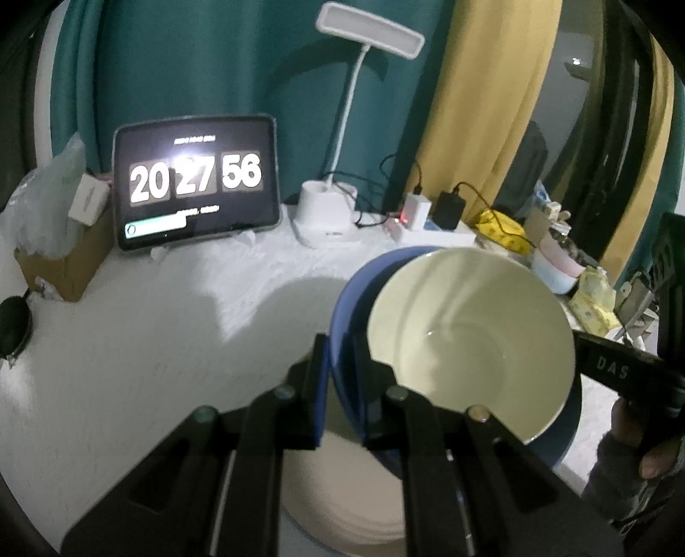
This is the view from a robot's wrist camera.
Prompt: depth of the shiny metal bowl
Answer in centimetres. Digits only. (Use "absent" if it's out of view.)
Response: absent

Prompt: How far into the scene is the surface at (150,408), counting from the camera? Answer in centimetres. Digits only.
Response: 15.4

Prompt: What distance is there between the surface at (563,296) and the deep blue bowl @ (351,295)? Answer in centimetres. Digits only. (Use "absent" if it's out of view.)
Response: 55.9

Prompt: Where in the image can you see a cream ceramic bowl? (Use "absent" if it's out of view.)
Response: (469,342)

